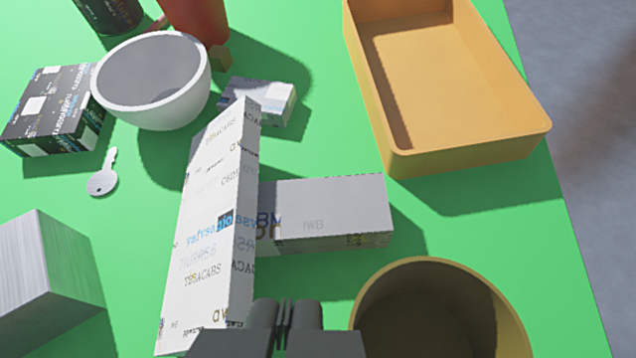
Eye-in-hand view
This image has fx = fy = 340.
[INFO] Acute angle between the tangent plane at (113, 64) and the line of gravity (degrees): 5
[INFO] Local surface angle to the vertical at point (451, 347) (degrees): 90
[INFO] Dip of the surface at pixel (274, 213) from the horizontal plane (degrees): 0
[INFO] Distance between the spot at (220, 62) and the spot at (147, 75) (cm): 7.4
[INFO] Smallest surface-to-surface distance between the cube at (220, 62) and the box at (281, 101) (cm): 3.1
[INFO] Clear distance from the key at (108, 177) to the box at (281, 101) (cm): 10.2
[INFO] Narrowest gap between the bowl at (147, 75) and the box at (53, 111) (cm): 2.3
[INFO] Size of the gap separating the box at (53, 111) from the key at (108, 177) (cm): 1.7
